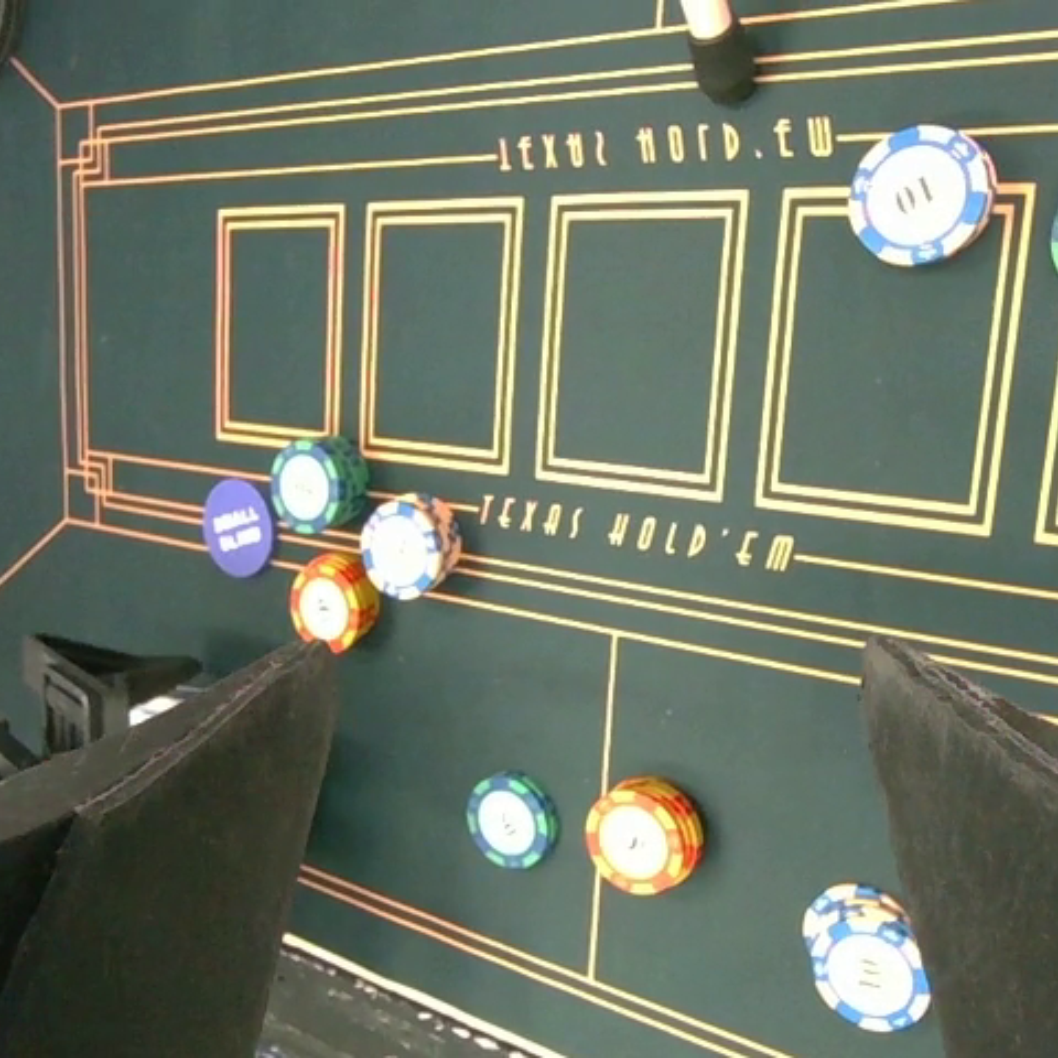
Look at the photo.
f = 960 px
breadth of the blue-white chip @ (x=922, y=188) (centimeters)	4.1
